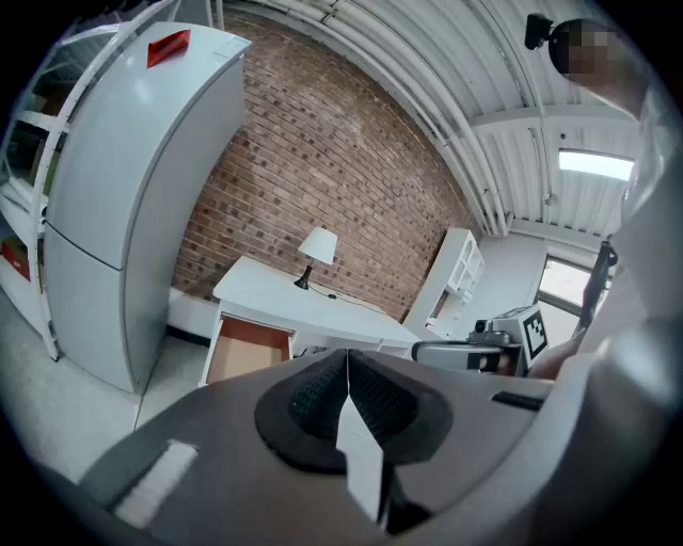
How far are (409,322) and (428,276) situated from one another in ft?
1.90

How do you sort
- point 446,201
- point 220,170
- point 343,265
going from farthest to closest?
1. point 446,201
2. point 343,265
3. point 220,170

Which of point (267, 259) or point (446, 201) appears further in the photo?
point (446, 201)

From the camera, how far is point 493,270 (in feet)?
6.91

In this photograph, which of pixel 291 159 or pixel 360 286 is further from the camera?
pixel 360 286

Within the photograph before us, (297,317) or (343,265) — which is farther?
(343,265)

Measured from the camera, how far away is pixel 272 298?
0.63 metres

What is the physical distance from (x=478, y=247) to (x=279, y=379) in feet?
11.26

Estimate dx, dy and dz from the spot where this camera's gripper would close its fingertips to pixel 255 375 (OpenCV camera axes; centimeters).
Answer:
(-4.9, -0.4, -4.8)

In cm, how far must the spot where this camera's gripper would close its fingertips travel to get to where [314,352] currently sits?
135.1

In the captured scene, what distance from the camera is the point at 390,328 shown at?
1.03m

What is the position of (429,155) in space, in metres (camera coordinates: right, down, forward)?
(0.922, -1.260, 1.420)

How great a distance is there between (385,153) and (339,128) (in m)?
0.45

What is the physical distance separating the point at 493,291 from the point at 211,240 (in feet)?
11.19

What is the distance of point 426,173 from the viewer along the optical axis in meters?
1.46

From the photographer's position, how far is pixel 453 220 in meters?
1.88

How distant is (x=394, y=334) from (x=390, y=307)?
2.522 feet

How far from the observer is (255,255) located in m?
0.99

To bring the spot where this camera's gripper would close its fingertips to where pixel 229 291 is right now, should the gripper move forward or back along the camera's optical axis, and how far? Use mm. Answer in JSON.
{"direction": "forward", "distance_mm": 370}

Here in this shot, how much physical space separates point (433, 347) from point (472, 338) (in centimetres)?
9.2

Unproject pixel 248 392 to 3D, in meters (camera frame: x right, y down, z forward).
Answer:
(-0.038, 0.048, 0.049)

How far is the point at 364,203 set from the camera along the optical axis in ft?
4.06

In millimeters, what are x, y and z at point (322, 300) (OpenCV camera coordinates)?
(-130, 176, 939)

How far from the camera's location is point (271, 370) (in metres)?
0.07

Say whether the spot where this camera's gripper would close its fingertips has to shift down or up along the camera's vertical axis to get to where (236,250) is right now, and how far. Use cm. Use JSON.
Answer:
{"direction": "up", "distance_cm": 18.5}

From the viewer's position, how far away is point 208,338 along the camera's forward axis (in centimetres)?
90.8

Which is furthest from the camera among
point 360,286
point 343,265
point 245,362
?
point 360,286
